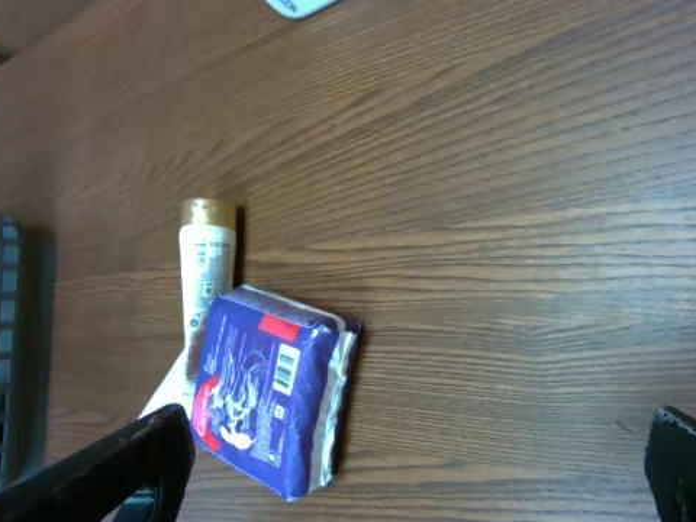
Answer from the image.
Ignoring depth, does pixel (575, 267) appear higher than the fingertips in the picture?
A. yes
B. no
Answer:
A
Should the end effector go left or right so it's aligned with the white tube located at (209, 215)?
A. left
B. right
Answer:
A
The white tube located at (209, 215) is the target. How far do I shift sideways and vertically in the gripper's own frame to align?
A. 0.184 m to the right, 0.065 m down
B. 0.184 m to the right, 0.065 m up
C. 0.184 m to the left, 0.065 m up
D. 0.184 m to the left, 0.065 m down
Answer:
D
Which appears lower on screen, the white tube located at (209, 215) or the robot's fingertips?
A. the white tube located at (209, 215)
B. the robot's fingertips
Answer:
B
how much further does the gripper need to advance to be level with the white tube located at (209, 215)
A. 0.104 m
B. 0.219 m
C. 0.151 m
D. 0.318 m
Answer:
D
